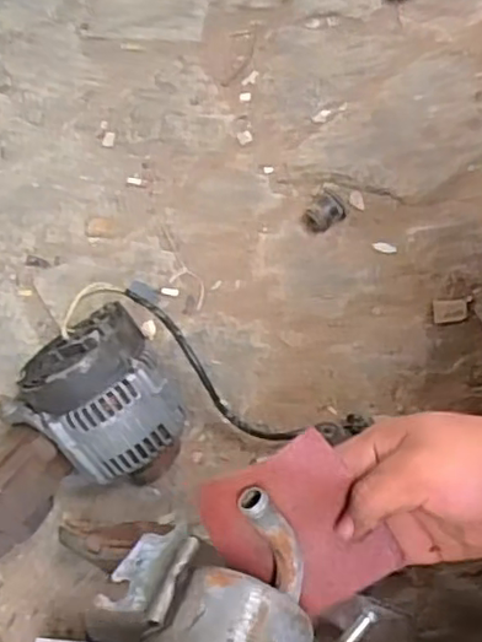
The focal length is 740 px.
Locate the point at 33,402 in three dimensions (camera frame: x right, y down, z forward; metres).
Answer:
(-0.193, 0.078, 0.714)

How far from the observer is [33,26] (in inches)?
44.74

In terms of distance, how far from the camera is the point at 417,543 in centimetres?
41.1

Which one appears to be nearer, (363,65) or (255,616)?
(255,616)

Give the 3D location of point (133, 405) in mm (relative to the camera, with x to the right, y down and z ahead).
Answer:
(-101, 83, 719)

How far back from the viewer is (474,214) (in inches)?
35.27

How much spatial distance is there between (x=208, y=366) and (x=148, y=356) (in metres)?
0.14

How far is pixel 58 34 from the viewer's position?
112.3cm

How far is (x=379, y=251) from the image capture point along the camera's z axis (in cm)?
90.7

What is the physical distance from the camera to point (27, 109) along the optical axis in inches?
42.41

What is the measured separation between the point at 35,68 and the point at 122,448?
64.2cm

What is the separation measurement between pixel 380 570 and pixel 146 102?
809 mm

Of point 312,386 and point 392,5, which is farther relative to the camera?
point 392,5

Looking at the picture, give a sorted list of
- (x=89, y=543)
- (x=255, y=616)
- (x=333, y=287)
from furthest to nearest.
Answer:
(x=333, y=287)
(x=89, y=543)
(x=255, y=616)

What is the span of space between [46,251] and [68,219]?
54 mm

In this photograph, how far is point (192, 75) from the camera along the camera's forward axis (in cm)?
106.2

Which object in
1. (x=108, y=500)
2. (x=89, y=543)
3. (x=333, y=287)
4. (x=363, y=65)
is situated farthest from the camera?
(x=363, y=65)

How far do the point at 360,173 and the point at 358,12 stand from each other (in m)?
0.27

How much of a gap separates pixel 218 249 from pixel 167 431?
0.28 metres

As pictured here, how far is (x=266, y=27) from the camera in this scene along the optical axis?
42.58 inches

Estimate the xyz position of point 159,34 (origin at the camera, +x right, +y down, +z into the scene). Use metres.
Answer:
(-0.113, -0.411, 1.096)

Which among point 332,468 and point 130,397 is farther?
point 130,397

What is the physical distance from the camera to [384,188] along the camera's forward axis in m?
0.93
